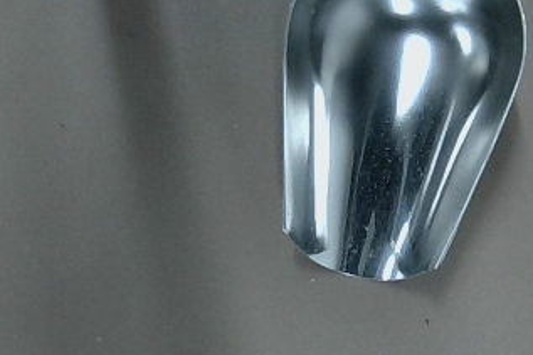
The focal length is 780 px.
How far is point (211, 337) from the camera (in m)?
0.349
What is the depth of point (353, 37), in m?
0.323
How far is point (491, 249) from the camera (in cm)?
35.2
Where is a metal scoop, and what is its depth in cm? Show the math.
Position in the image: (397, 120)
Opposite edges: (283, 65), (522, 65)
Size in the image = 522 - 283 = 239 px
Physical size ≈ 10.0 cm
Distance from the camera = focal length * physical size / size in the image = 780 * 10.0 / 239 = 32.6 cm
